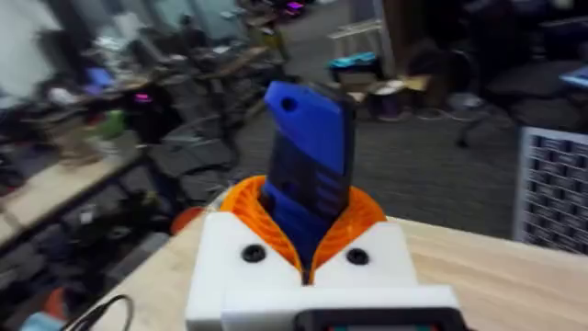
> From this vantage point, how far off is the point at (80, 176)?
208.3 cm
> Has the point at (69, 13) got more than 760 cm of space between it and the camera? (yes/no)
no
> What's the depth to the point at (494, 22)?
222.2 cm
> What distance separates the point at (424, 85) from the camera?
322.3 cm
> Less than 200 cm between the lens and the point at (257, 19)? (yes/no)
no
